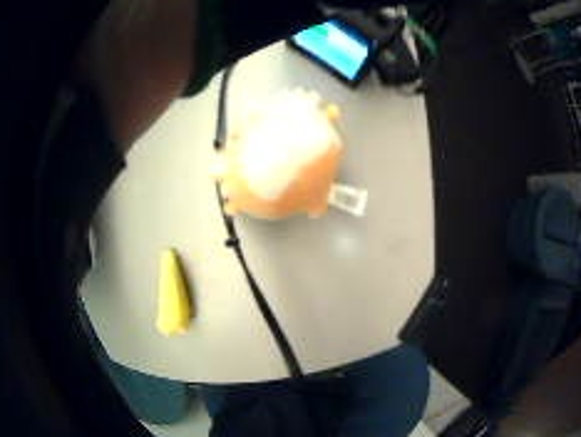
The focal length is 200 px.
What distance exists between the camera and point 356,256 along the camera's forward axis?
0.27m

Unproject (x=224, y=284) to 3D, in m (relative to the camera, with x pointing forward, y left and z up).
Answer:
(0.277, 0.097, -0.091)

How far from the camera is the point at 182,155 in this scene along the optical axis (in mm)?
257

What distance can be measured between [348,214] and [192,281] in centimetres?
24.9

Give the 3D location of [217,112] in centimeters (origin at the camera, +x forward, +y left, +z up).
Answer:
(25.2, 11.1, 13.8)

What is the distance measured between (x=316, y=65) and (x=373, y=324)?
0.40 m

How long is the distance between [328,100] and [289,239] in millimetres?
195

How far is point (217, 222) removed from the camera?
268mm

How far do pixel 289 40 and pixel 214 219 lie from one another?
0.875 ft

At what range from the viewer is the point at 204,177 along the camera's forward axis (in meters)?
0.26

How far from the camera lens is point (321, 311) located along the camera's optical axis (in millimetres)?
281

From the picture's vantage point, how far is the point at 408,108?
233 mm

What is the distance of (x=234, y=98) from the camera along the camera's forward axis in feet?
0.82

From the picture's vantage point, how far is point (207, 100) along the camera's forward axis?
0.810 feet

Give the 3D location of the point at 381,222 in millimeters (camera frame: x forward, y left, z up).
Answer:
(260, -123, -6)

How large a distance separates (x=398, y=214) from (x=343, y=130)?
141mm

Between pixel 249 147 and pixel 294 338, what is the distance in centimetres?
27.3

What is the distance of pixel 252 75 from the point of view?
0.801 feet
